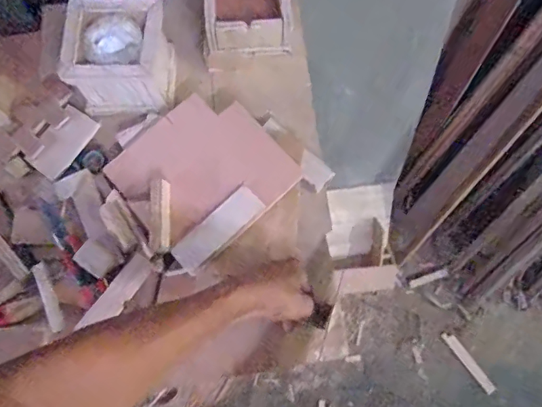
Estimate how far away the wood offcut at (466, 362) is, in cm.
133.5
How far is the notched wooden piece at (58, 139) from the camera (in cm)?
62.7
